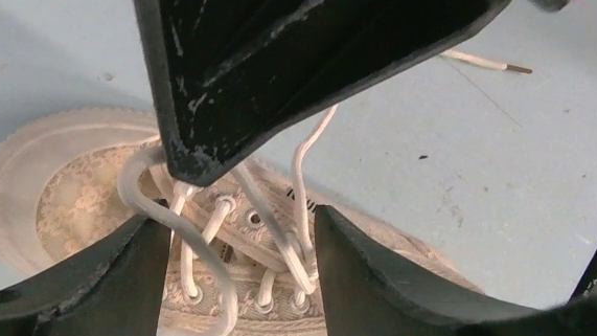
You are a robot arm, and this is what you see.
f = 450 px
Rotate this image 180 degrees: would the shoe at (49,203) then appear higher than the thin dark scratch at (514,121)?

yes

If this image were mirrored left-to-right, would the shoe at (49,203) then be to the left or right of the thin dark scratch at (514,121)?

right

From the camera's perspective, is 'to the left of the shoe at (49,203)' a wrong description of where the thin dark scratch at (514,121) is?

yes

Which of the thin dark scratch at (514,121) or the shoe at (49,203) could the wrist camera touch with a longer straight move?

the thin dark scratch

